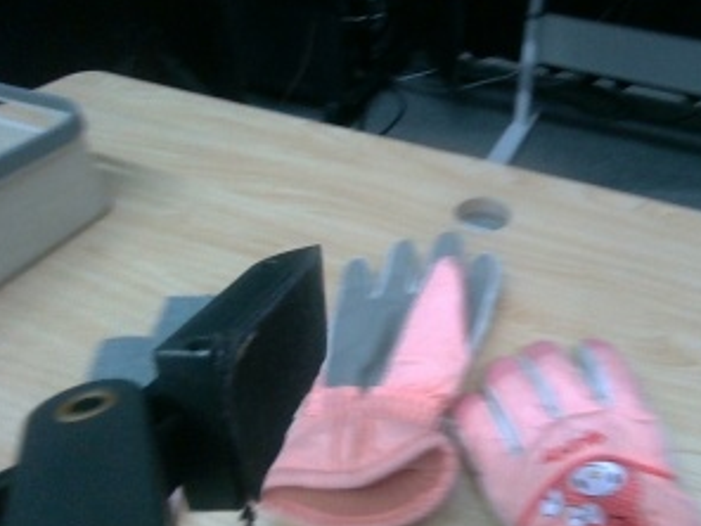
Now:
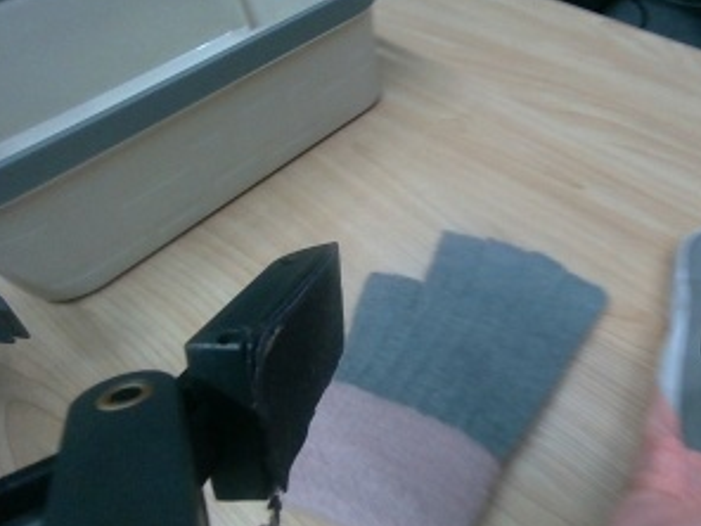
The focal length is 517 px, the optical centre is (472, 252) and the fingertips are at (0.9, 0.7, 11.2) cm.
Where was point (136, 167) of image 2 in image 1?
out of view
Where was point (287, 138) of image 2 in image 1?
[15, 251]
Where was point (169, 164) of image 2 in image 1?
out of view
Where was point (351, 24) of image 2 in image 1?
[69, 150]
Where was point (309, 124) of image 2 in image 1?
[37, 236]
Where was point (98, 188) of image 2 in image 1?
out of view
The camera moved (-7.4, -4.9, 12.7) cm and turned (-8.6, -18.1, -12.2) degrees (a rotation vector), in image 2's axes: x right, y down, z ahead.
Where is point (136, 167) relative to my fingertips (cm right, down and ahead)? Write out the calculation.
In image 1: out of view, so can't triangulate
Depth by eye ≈ 25.0 cm
Right of the camera ≈ -16.5 cm
Down from the camera ≈ -4.2 cm
From the fingertips = (right, down, depth) - fingertips = (-16.5, -4.2, 25.0) - (0.9, 0.7, 11.2) = (-17.4, -4.9, 13.8) cm
Is that point where the fingertips would close? no
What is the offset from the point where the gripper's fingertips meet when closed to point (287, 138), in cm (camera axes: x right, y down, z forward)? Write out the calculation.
In image 1: (15, 251)
Lens distortion: small, but the point shifts too little to triangulate reliably
Depth by eye ≈ 31.9 cm
Right of the camera = (x - centre x) × depth / focal length = (287 - 472) × 31.9 / 517 = -11.4 cm
Down from the camera = (y - centre y) × depth / focal length = (138 - 252) × 31.9 / 517 = -7.0 cm
From the fingertips = (right, down, depth) - fingertips = (-11.4, -7.0, 31.9) - (0.9, 0.7, 11.2) = (-12.3, -7.7, 20.7) cm
Is that point where the fingertips would close? no
